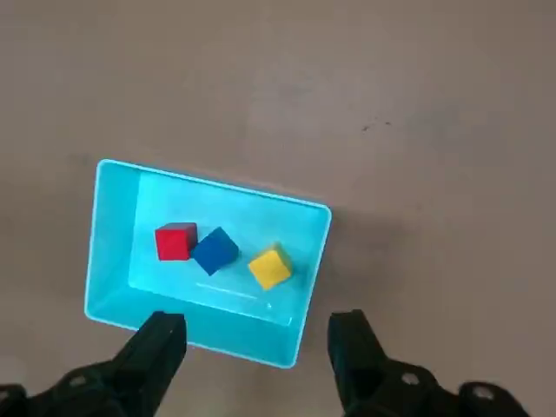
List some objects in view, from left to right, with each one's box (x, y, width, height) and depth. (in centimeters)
light blue plastic bin: [84, 160, 247, 208]; 57.1 cm
red cube: [155, 223, 42, 38]; 50.6 cm
blue cube: [191, 227, 48, 48]; 50.5 cm
yellow cube: [248, 243, 44, 47]; 49.6 cm

